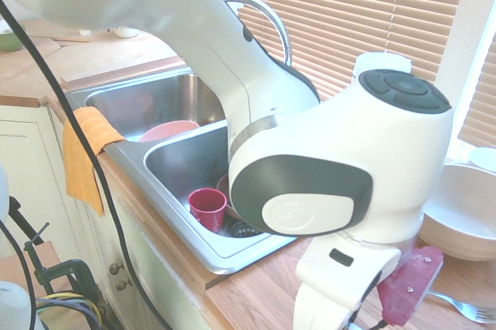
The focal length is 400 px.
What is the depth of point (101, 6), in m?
0.217
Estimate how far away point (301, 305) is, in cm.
37.4
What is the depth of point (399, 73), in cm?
30.5
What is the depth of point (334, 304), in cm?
35.6
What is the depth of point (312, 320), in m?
0.370
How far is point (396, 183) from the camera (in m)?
0.301
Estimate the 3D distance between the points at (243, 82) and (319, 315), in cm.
22.6
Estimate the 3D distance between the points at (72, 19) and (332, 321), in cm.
31.2
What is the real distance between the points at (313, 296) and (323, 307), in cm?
1.3
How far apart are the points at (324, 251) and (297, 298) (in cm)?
5.3
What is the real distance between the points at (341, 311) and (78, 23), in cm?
30.5
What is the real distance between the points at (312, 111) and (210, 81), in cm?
10.9
